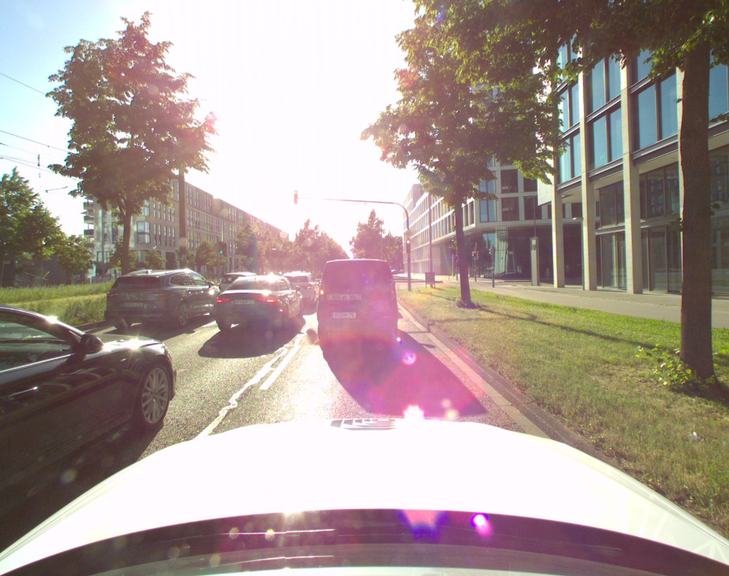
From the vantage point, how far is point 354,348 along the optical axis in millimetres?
7961

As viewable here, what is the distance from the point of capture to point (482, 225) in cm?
4975

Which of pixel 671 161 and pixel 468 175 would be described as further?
pixel 671 161

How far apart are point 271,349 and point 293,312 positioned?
3601 millimetres

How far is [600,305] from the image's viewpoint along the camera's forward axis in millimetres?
16037

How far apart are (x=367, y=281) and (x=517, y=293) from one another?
19.1 m

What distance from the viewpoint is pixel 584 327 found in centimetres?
909

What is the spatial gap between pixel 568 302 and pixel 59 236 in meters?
28.4

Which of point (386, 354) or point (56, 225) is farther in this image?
point (56, 225)

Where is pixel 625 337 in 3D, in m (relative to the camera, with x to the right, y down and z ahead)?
(5.07, 0.93, 7.89)

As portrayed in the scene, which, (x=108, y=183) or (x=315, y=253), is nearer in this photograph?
(x=108, y=183)

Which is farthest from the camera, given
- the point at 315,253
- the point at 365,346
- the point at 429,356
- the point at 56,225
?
the point at 315,253

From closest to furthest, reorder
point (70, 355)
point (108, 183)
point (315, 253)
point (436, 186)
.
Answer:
point (70, 355)
point (108, 183)
point (436, 186)
point (315, 253)

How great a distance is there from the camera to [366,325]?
8.30m

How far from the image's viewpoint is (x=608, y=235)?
29394 millimetres

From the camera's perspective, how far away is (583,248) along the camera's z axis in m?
25.5

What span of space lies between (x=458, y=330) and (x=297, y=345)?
3499 millimetres

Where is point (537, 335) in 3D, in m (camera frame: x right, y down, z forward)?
(3.51, 0.93, 8.22)

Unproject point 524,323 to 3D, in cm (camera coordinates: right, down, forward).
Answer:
(393, 85, 990)

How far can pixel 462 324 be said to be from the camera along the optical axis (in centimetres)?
973

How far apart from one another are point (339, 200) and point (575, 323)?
17.0m

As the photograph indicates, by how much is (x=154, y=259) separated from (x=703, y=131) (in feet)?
215

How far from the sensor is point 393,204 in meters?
24.2
